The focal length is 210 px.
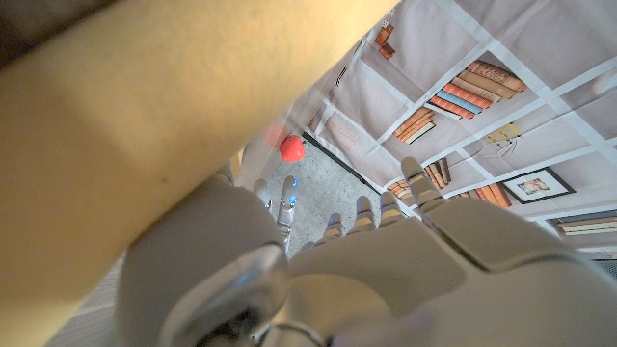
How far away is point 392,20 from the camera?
0.471 meters

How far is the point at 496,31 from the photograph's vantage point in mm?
395

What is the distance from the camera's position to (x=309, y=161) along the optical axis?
3.347 feet

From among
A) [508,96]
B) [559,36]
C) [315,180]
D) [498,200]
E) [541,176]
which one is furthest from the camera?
[315,180]

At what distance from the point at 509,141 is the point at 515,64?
17.7cm

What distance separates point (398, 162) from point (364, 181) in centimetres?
22.6

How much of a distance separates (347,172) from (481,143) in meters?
0.573

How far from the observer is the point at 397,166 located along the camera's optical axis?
2.518ft

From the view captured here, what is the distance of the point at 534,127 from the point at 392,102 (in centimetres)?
30.1

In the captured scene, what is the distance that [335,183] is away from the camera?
1.038 metres

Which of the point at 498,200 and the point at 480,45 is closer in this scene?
the point at 480,45

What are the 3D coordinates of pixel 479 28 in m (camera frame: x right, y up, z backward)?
(0.331, 0.261, -0.405)

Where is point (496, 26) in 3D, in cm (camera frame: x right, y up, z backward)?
(35.1, 25.4, -39.0)

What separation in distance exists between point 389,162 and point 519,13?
460 millimetres

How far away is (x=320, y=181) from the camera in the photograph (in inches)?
40.05

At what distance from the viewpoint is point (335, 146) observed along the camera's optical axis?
34.31 inches

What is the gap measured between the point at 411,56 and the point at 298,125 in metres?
0.301

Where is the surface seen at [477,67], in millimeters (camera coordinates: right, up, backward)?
(362, 212, -448)

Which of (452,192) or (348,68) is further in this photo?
(452,192)

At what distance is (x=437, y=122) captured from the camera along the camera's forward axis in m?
0.578

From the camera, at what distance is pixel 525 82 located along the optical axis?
0.422 meters

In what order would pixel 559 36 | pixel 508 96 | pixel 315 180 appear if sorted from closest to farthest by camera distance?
pixel 559 36, pixel 508 96, pixel 315 180

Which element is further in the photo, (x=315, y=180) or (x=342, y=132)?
(x=315, y=180)
